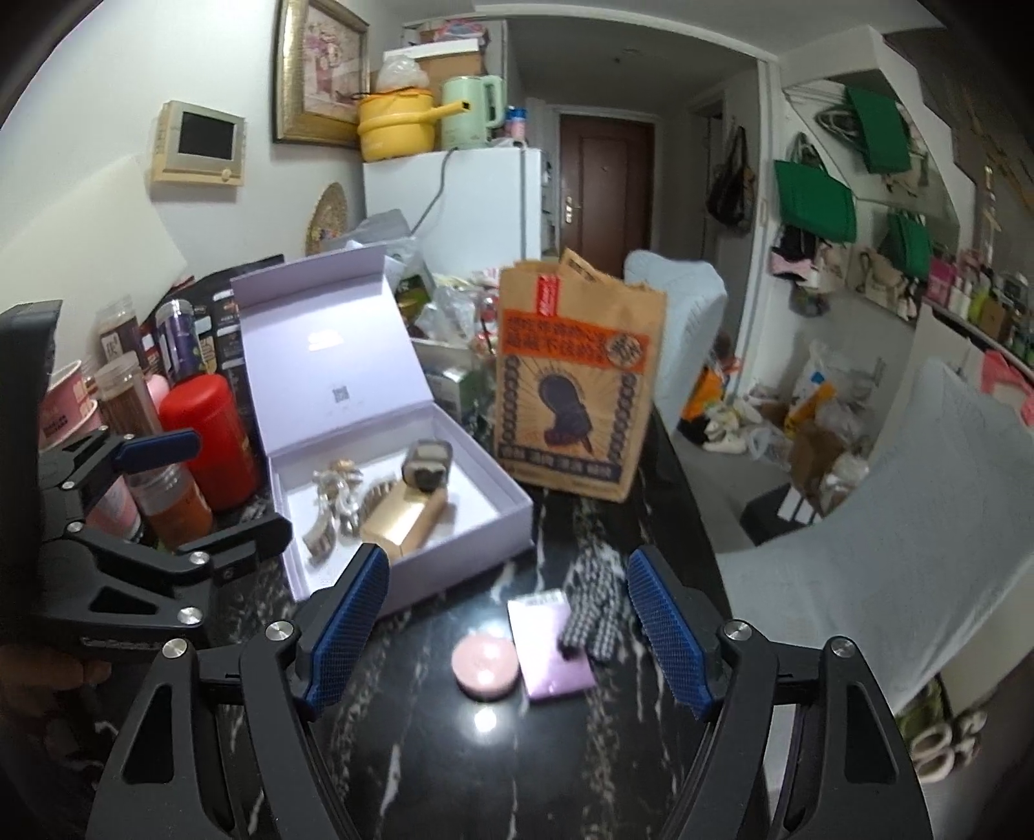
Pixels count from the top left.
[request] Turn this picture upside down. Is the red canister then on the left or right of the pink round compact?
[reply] Right
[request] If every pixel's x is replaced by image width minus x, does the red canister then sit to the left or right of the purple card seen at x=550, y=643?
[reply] Right
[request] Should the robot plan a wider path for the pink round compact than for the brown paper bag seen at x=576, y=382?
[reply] No
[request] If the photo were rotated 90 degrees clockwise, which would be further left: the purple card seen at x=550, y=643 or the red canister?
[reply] The purple card
